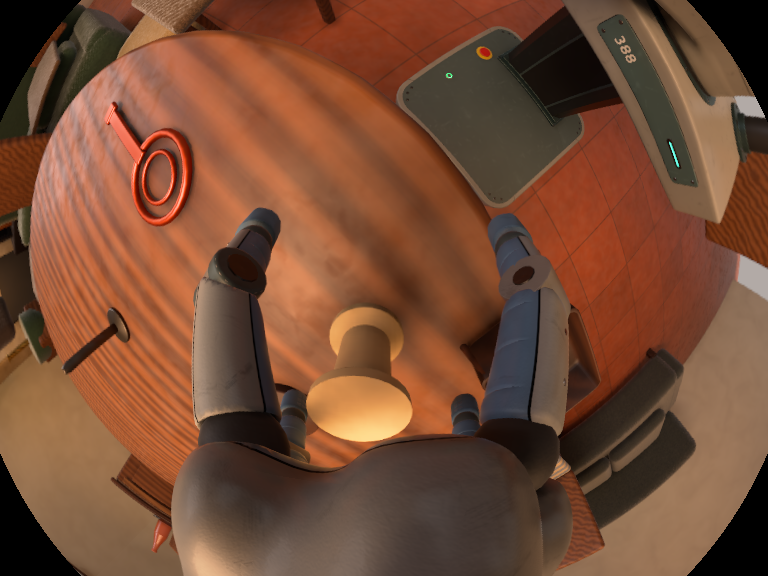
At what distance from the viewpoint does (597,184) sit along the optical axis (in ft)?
2.642

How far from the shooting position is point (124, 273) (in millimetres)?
199

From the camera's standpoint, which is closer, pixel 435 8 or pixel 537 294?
pixel 537 294

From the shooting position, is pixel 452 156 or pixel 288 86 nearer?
pixel 288 86

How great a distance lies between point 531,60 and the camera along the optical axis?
1.237 ft

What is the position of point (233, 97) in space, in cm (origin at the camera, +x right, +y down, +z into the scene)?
(-12.5, -15.9, 14.1)

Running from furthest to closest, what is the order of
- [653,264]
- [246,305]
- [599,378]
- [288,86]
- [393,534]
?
[653,264] > [599,378] > [288,86] > [246,305] > [393,534]

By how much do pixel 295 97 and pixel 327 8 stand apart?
3.010 ft

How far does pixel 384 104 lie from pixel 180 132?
189 millimetres

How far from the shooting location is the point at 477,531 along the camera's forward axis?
18 millimetres

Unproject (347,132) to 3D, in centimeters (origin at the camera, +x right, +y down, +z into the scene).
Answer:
(-2.7, -11.4, 15.9)

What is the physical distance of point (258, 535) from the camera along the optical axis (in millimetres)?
21

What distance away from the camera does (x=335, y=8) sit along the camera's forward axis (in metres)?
0.542

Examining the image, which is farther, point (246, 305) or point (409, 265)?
point (409, 265)

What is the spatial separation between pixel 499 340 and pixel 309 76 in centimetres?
21.2

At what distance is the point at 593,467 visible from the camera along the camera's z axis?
3.593 ft

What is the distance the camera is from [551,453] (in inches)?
1.42

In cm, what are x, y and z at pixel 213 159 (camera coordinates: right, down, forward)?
(-14.6, -11.0, 16.1)

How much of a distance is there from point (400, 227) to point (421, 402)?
191mm

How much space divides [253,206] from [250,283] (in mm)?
140

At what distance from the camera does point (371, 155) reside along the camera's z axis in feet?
0.545

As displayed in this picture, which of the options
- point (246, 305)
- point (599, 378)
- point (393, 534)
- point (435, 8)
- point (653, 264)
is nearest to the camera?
point (393, 534)

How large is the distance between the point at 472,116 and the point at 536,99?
0.762ft
